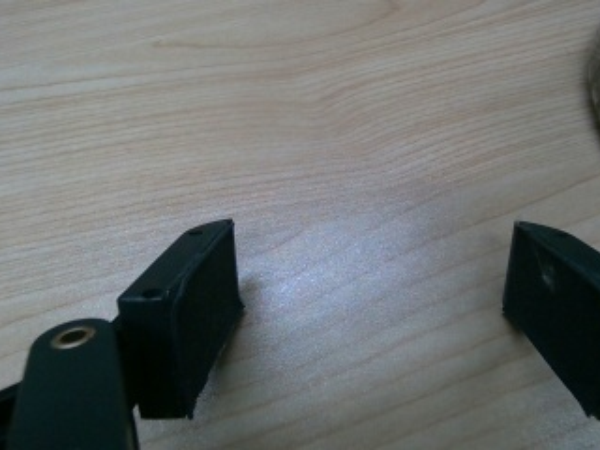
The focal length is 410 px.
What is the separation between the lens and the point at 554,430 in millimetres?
99

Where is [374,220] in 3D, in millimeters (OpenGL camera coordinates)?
(24, 2, -131)

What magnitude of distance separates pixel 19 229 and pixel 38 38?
96 mm

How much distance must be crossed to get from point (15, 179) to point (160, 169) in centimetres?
5.0

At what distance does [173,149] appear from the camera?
151mm

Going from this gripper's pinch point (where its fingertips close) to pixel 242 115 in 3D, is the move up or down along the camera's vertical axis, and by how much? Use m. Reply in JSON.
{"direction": "up", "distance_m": 0.049}

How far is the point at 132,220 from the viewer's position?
0.451ft

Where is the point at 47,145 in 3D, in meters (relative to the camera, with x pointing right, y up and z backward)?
(-0.091, 0.029, -0.155)

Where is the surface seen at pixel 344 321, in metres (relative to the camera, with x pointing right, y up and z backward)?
(0.013, -0.028, -0.116)

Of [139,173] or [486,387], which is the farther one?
[139,173]

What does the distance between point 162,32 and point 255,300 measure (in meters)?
0.130

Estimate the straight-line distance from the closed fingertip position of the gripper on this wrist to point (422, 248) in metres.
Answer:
0.024

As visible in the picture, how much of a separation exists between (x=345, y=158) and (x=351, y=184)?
1.1 cm

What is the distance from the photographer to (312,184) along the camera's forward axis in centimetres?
14.0

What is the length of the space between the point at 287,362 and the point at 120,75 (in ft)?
0.438

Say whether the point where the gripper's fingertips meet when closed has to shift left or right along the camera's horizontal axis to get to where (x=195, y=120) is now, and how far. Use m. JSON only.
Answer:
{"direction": "left", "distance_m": 0.057}

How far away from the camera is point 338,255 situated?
12.6 centimetres

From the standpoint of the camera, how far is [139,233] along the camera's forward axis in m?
0.135

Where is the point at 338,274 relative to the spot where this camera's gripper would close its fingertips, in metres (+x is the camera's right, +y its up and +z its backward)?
(-0.007, -0.008, -0.011)

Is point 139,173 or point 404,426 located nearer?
point 404,426

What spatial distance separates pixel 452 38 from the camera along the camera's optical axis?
171mm

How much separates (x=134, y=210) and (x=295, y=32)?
0.102 meters

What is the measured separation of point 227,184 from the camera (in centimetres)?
14.2

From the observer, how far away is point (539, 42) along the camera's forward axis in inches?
6.60
